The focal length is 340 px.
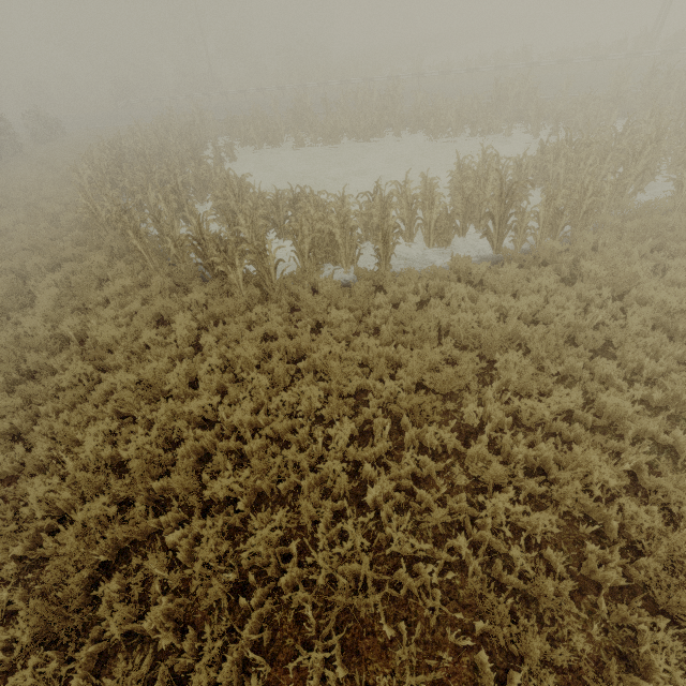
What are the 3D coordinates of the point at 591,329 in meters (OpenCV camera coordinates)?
(4.77, -0.26, 6.59)

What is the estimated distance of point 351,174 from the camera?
16.7 metres

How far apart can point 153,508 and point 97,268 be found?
8.47m

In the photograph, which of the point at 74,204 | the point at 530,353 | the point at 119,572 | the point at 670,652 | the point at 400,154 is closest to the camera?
the point at 670,652

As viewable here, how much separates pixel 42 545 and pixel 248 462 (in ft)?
9.91

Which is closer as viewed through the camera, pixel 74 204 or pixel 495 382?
pixel 495 382

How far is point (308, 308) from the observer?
7645 millimetres

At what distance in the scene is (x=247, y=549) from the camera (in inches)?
170

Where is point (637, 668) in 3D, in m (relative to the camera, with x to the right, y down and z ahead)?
(2.93, 3.24, 3.41)

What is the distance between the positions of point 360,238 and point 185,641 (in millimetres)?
9471

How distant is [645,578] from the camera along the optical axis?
3.57 m

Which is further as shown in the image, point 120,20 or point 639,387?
point 120,20

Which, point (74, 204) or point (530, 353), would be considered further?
point (74, 204)

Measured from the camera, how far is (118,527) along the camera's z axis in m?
4.68

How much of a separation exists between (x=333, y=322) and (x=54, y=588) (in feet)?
18.8

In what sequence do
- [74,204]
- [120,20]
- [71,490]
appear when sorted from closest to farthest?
[71,490] → [74,204] → [120,20]

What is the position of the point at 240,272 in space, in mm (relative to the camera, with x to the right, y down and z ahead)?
(-2348, -1610, 7867)

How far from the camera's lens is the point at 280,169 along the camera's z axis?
18.4 m

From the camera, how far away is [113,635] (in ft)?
13.2

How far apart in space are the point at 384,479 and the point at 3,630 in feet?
16.0

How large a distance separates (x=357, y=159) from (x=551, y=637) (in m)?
19.6

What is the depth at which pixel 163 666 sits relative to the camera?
3.44 m

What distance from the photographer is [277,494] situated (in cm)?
508
